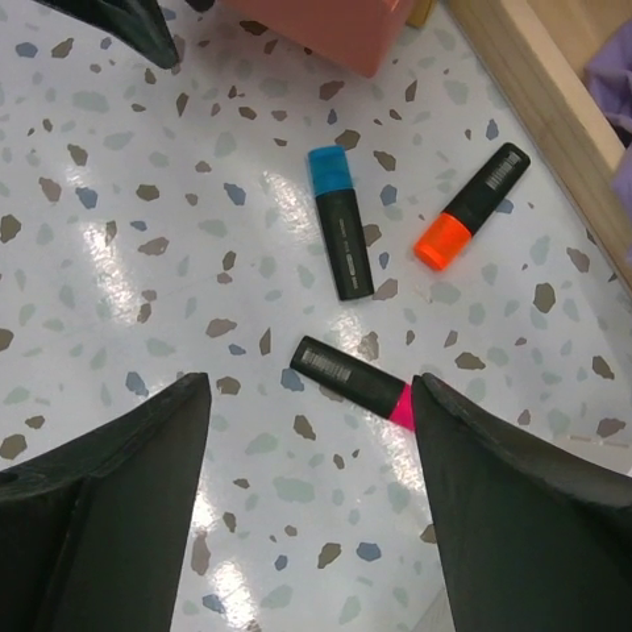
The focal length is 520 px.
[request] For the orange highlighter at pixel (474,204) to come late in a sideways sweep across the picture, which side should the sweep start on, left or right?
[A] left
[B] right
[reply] A
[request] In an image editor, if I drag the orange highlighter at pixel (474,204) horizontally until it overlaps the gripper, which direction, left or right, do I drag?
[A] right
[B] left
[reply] B
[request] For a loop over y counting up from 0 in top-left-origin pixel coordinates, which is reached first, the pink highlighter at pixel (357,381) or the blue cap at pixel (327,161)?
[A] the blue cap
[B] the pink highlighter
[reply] A
